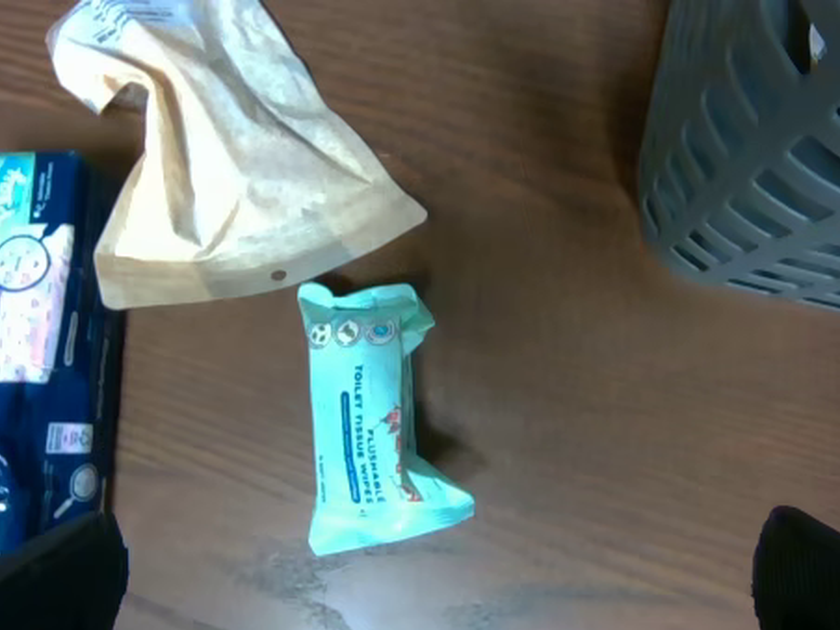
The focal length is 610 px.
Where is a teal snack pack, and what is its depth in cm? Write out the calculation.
Position in the image: (387, 500)
Opposite edges: (380, 287), (392, 541)
Size in the image = sqrt((392 - 380)**2 + (541 - 287)**2) = 254 px
Real size ~ 11.7 cm
Depth = focal length * real size / size in the image = 610 * 11.7 / 254 = 28.1 cm
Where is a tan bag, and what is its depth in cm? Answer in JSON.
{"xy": [262, 197], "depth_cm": 30.0}
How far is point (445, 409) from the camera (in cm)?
31.0
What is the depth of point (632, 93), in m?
0.329
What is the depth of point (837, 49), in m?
0.117
